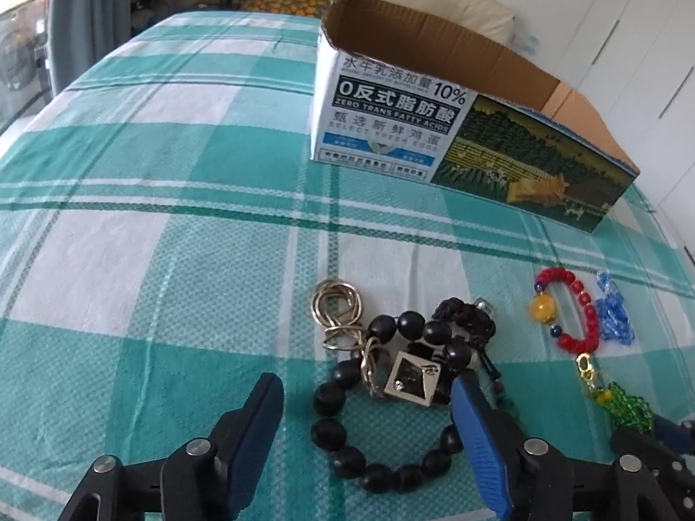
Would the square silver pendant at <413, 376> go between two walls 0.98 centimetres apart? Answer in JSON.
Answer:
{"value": false}
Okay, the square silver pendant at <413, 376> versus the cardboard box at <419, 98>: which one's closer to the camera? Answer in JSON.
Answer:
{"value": "square silver pendant"}
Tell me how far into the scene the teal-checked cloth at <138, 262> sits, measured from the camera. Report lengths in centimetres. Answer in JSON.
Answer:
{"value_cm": 13.8}
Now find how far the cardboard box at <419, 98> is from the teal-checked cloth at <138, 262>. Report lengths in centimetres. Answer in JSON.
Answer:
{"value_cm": 17.9}
